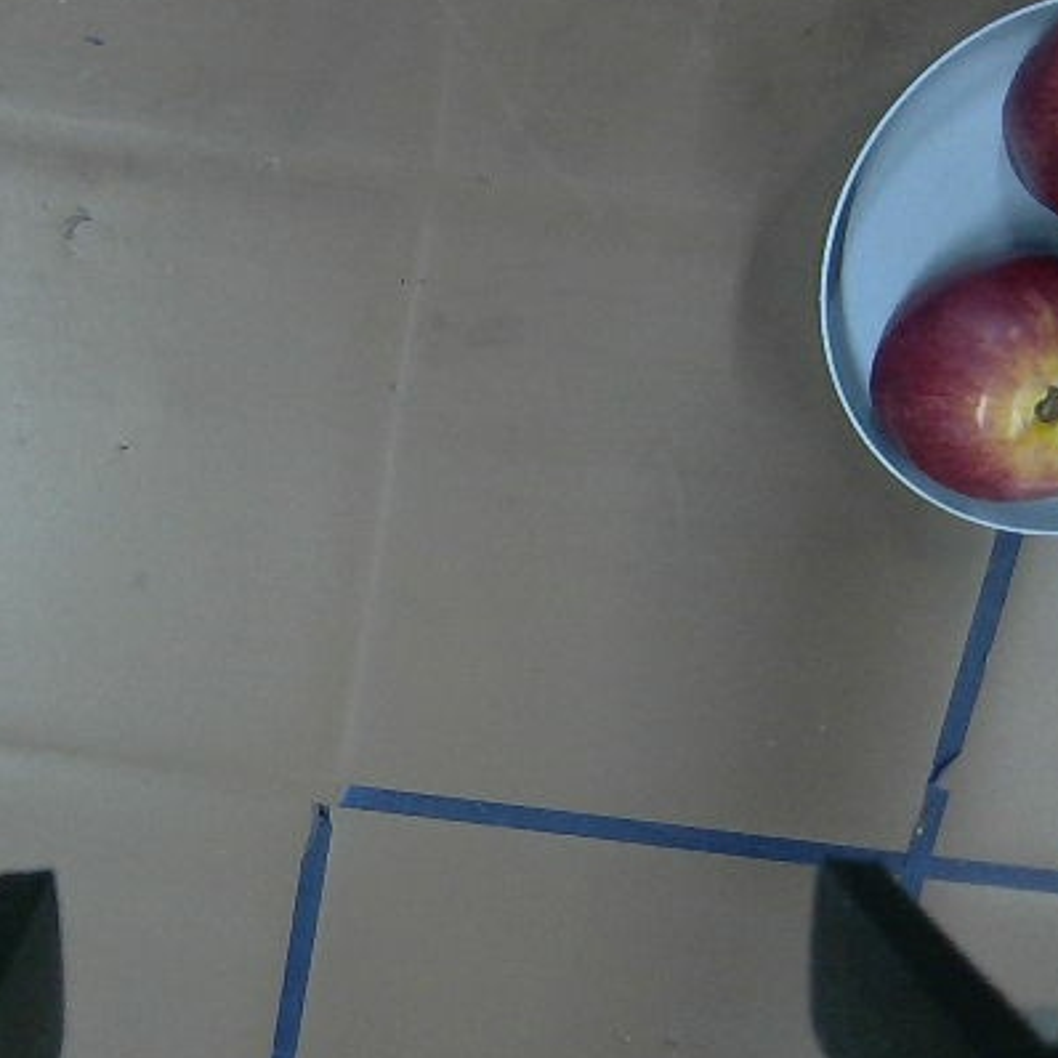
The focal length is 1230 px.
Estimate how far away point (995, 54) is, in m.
0.400
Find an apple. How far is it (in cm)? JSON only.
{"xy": [1003, 394], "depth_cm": 37.1}
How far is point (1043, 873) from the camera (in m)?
0.489
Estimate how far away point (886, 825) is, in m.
0.484
